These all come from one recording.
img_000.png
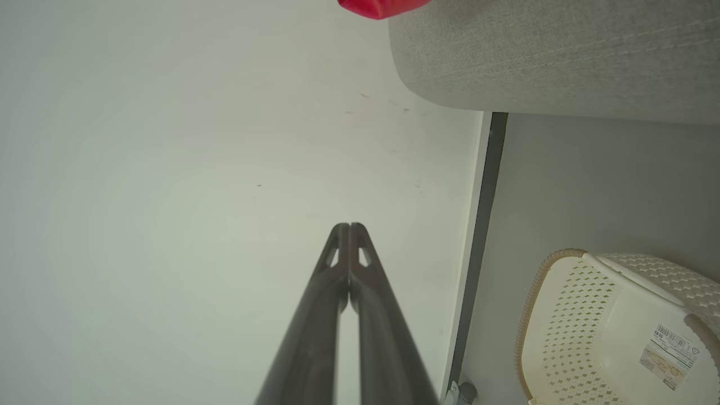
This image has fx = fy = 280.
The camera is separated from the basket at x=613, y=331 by 0.445 meters.
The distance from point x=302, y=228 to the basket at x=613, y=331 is 0.639 meters.
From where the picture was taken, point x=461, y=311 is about 0.878 meters away.
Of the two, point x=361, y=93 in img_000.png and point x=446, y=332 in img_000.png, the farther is point x=446, y=332 in img_000.png.
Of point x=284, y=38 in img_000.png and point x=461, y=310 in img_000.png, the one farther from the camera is point x=461, y=310 in img_000.png.
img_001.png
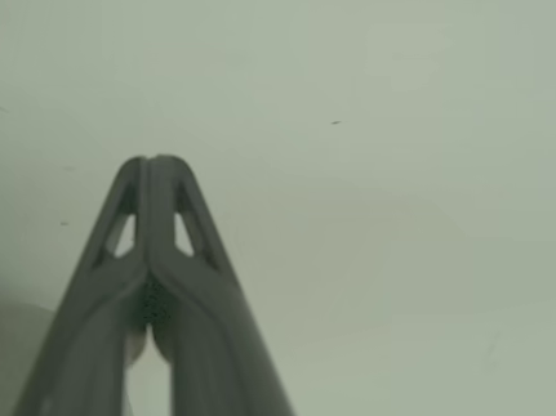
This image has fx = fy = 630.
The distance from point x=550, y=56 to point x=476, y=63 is 0.071 meters.
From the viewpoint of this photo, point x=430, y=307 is 0.896 meters away.
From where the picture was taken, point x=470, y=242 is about 0.832 meters away.
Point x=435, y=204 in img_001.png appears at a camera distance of 0.792 meters.
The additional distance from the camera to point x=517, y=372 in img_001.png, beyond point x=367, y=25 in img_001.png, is 0.334 meters.
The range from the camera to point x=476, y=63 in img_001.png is 0.682 meters.
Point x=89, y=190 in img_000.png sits 0.561 meters from the camera.
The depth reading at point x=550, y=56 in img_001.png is 0.682 meters.
